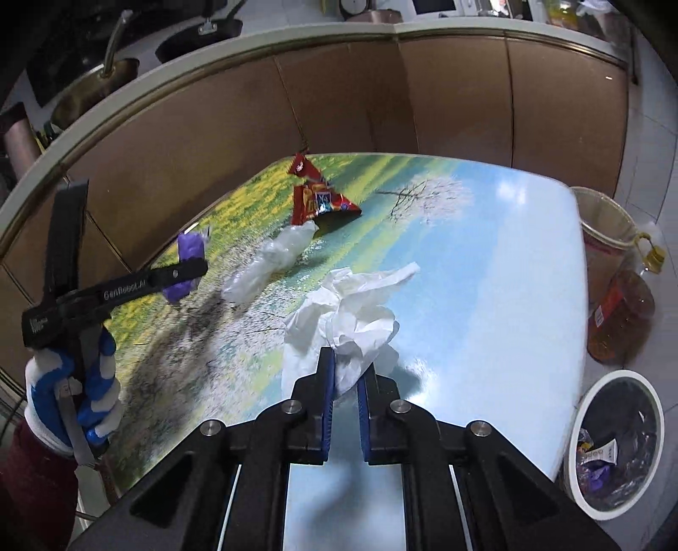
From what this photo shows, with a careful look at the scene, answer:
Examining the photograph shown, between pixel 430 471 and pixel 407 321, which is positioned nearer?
pixel 430 471

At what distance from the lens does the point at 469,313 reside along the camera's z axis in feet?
0.57

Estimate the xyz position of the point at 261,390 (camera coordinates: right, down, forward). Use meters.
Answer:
(-0.062, 0.076, 0.177)

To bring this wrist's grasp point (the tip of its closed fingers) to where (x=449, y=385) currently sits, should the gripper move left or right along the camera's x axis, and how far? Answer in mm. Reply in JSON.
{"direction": "right", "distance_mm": 64}

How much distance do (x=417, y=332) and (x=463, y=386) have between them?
51 mm

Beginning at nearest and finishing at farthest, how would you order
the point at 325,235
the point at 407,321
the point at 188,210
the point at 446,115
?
the point at 407,321, the point at 325,235, the point at 188,210, the point at 446,115

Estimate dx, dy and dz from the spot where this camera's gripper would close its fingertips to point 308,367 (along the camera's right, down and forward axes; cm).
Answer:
(-2.1, 0.8, 1.2)

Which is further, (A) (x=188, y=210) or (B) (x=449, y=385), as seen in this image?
(A) (x=188, y=210)

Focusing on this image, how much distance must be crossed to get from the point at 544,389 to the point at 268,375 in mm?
195

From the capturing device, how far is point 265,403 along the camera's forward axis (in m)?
0.17

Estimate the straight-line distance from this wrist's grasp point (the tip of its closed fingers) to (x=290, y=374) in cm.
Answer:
3.8

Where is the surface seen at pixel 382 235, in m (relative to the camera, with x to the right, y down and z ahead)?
(0.037, -0.053, 0.259)

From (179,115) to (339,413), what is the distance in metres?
0.62

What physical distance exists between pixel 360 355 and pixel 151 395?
23.4 centimetres

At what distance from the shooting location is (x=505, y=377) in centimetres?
13.7

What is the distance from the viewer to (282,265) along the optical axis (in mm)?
251

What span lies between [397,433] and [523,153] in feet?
3.56

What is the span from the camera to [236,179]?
0.57 metres

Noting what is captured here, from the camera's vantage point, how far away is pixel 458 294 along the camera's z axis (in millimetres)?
188

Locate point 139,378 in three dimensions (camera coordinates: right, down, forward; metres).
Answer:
(-0.231, 0.102, 0.214)

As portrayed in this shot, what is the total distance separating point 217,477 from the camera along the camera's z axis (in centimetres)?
4.9

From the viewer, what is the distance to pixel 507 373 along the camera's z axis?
138 mm

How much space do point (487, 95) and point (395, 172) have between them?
762mm

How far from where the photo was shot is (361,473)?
12.4cm

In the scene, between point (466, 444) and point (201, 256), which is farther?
point (201, 256)

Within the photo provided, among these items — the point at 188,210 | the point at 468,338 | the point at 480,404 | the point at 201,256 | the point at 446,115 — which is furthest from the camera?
the point at 446,115

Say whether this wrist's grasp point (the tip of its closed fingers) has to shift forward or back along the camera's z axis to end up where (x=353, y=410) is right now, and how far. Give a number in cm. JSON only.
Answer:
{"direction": "forward", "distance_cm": 2.4}
